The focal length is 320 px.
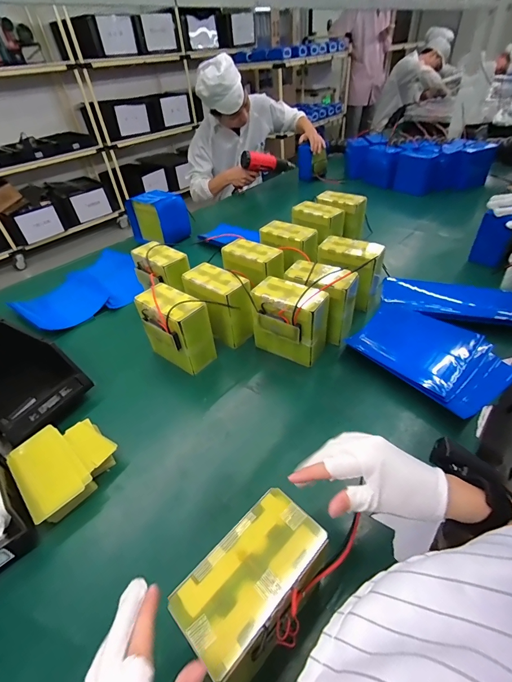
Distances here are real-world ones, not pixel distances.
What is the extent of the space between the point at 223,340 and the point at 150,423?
0.805 ft

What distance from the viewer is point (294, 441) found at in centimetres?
56.0

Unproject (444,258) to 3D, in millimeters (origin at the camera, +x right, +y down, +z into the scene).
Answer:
(619, -270, 1065)

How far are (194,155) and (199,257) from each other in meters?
0.802

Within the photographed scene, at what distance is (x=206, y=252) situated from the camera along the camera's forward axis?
3.890 feet

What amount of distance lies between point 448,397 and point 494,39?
206.7cm

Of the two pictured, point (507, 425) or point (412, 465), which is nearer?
point (412, 465)

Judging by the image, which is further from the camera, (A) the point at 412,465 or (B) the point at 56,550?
(B) the point at 56,550

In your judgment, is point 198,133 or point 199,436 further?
point 198,133

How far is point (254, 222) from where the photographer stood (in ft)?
6.055

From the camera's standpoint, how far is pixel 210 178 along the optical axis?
1.661 meters

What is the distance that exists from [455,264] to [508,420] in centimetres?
88.0

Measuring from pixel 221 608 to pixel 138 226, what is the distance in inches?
47.44

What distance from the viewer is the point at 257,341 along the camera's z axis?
73.6 cm

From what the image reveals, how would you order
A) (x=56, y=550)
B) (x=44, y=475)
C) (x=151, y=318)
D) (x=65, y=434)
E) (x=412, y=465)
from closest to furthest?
(x=412, y=465), (x=56, y=550), (x=44, y=475), (x=65, y=434), (x=151, y=318)

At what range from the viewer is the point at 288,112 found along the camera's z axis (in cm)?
178.5

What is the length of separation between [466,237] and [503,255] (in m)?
0.223

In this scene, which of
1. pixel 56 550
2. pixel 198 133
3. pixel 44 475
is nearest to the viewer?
pixel 56 550

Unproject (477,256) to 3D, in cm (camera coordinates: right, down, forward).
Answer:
(64.3, -24.4, 93.7)

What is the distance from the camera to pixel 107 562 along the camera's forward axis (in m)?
0.434

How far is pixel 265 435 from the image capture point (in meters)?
0.567

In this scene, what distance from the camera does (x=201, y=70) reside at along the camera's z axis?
136.5 centimetres

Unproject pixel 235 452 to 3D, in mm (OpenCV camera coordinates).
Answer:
(-35, 188, 547)
